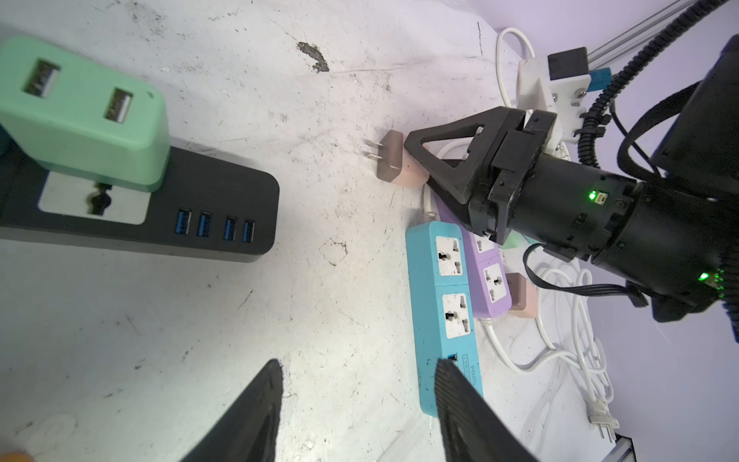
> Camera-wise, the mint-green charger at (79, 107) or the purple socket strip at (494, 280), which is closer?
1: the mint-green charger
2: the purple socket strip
1: the mint-green charger
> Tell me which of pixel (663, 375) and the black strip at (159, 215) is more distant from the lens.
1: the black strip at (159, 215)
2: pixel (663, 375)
2: pixel (663, 375)
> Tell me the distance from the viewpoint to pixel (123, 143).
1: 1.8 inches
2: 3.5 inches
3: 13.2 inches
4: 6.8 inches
2: 3.5 inches
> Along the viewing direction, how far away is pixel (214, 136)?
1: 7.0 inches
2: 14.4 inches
1: 7.0 inches
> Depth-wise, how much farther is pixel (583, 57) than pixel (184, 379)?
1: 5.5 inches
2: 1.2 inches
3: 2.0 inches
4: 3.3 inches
3: 2.0 inches
